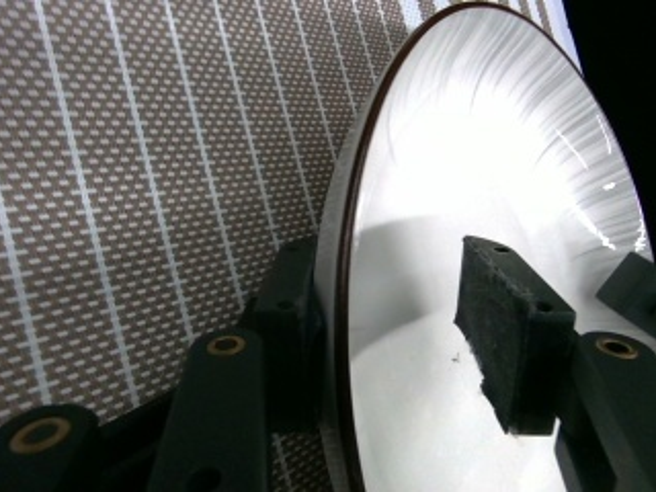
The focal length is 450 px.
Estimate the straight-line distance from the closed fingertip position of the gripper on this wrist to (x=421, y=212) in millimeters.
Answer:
23

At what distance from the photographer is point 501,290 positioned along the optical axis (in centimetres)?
7.6

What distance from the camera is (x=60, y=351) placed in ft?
0.261

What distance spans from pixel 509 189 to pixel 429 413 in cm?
9.7

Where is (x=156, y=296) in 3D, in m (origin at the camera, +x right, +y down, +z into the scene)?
(-0.034, 0.010, 0.091)

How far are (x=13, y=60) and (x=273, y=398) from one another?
0.077 m

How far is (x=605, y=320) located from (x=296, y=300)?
0.166 metres

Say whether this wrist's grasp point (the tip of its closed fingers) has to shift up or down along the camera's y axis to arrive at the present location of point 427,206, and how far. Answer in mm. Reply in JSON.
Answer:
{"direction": "up", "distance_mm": 19}

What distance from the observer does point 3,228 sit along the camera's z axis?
0.257ft

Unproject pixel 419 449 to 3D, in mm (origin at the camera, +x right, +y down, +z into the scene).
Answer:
(21, 48, 103)

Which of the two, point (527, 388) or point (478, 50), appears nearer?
point (527, 388)

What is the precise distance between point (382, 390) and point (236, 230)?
4.9 centimetres

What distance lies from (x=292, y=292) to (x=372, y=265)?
0.038 m

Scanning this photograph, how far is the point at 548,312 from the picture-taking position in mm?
65

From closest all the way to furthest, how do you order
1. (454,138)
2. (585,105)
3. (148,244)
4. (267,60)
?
(148,244)
(267,60)
(454,138)
(585,105)

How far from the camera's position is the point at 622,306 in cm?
16.4

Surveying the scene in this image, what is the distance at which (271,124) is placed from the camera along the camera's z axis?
4.53 inches

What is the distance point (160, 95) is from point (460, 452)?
114 mm

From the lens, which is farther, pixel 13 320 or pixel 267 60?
pixel 267 60

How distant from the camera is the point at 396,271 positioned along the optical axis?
11.0cm

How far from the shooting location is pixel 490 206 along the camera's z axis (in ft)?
0.527

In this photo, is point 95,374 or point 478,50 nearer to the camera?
point 95,374

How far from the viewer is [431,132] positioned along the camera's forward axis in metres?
0.128

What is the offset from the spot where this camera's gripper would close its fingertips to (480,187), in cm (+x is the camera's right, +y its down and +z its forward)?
(3.8, -2.8, 4.3)

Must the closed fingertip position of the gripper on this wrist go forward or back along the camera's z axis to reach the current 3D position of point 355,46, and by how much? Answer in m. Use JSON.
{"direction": "forward", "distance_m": 0.027}

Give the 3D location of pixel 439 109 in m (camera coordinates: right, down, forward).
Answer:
(0.033, -0.040, 0.128)

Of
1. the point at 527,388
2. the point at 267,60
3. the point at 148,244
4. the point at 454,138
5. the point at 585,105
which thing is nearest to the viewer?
the point at 527,388
